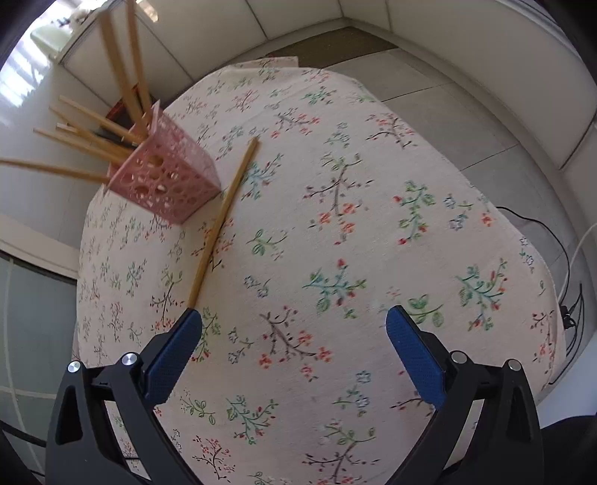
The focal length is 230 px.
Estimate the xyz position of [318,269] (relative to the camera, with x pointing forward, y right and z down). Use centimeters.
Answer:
(16.8, 1.7, 1.7)

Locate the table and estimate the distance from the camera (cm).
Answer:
(373,168), 17.8 cm

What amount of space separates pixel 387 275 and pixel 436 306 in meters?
0.043

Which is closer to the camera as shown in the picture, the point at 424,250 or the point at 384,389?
the point at 384,389

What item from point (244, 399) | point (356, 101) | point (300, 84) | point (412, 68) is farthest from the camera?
point (412, 68)

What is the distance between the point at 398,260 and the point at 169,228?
24.0cm

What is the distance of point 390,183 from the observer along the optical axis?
0.554ft

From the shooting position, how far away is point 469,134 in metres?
0.408

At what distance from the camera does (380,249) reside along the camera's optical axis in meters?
0.157

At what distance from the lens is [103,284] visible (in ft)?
0.887

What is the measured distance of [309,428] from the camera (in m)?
0.130

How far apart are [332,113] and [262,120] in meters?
0.085

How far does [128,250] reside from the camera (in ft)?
0.865

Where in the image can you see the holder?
(168, 183)

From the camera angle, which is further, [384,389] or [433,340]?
[384,389]

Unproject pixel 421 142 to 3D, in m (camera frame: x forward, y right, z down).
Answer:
(0.170, 0.115, -0.094)

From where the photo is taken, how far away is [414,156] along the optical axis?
16.8cm

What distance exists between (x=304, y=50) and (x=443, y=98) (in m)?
0.656

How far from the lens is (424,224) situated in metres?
0.150
